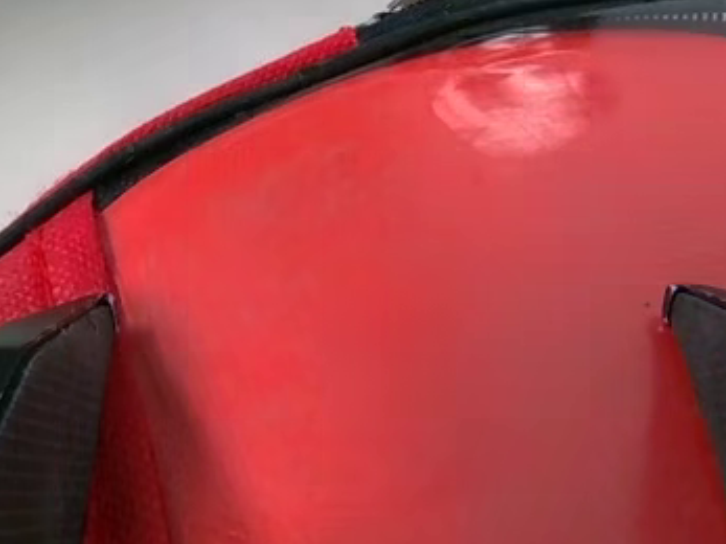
Which of the two, the spot at pixel [40, 415] or the spot at pixel [174, 354], is further from the camera?
the spot at pixel [174, 354]
How far into the scene is the spot at pixel [429, 178], counting from the camera? (in cm) A rough figure will do.
11 centimeters
What's the distance to the spot at pixel [532, 471] from the camera position? (in cm) A rough figure will do.
10 centimeters
Check whether the distance from the camera to the spot at pixel [486, 118] is below 6 centimeters. True or false?
false
